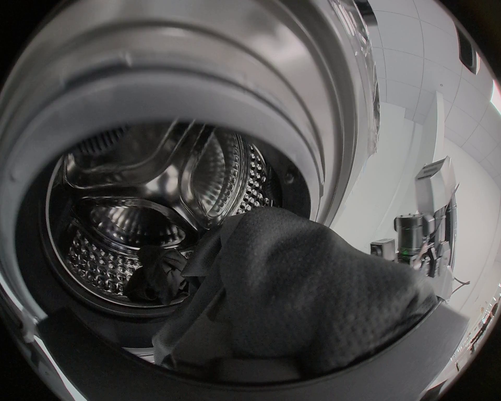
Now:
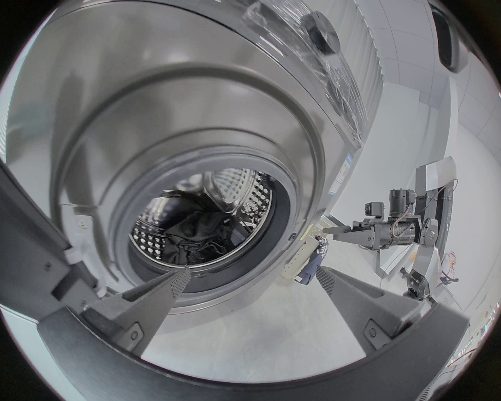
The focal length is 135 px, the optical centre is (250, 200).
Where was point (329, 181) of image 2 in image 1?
[347, 190]
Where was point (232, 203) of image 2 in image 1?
[216, 218]
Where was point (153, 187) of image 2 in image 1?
moved
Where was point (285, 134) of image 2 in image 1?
[322, 98]
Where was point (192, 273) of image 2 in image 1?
[160, 315]
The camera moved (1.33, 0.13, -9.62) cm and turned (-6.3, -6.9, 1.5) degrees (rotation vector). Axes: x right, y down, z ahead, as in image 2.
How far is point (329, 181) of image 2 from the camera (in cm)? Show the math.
Match in image 1: (347, 190)
Lens distortion: too large to triangulate
Depth by eye ≈ 27.4 cm
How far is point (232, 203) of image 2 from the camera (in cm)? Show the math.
Match in image 1: (216, 218)
Lens distortion: small
Corrected for the turn = (216, 218) rotated by (6.3, 6.9, -1.5) degrees = (233, 203)
Parallax in x = 233 - 232 = 1 px, too small to triangulate
Depth by eye ≈ 55.3 cm
